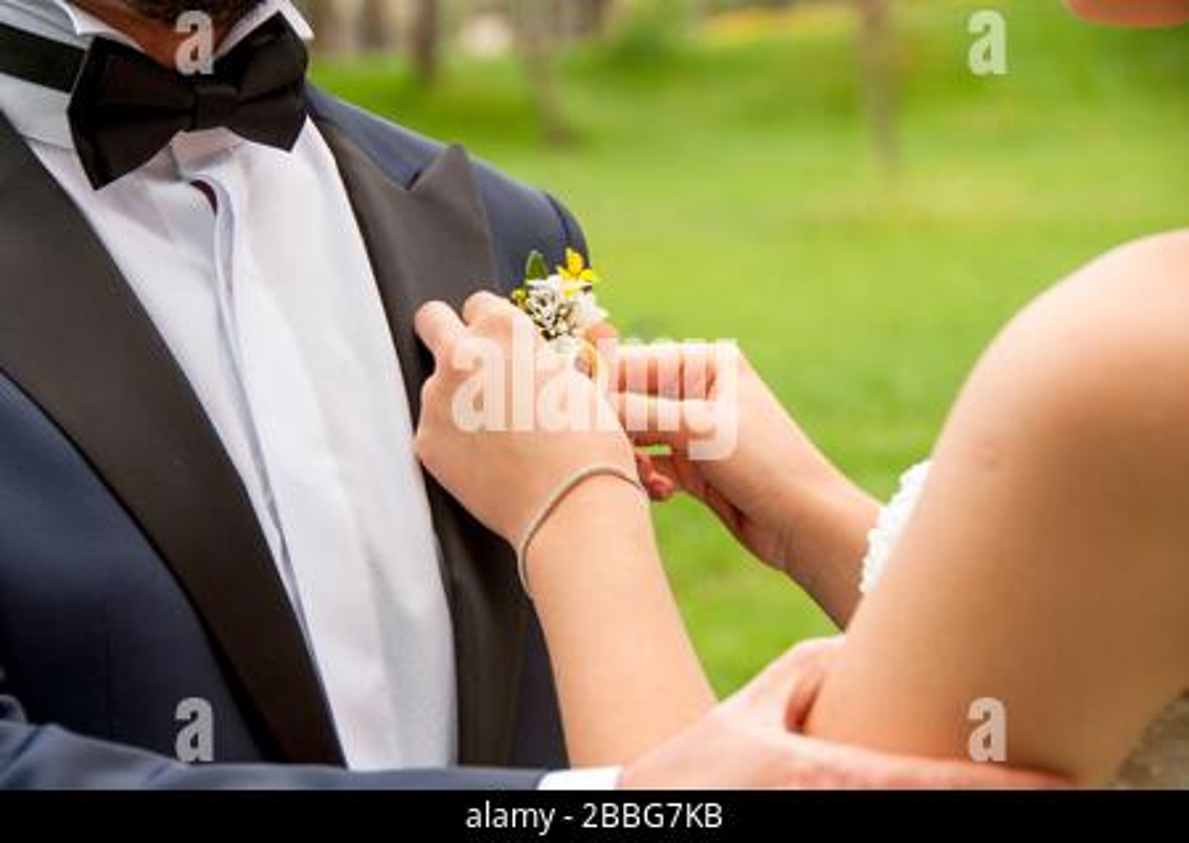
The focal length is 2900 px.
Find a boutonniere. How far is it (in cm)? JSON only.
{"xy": [561, 302], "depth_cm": 141.5}
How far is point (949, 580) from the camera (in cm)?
110.9
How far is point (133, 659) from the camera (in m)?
1.263
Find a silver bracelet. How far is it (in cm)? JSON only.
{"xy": [558, 500], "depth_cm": 129.5}
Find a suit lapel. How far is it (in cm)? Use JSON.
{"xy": [410, 276], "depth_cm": 143.3}
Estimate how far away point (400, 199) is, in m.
1.468
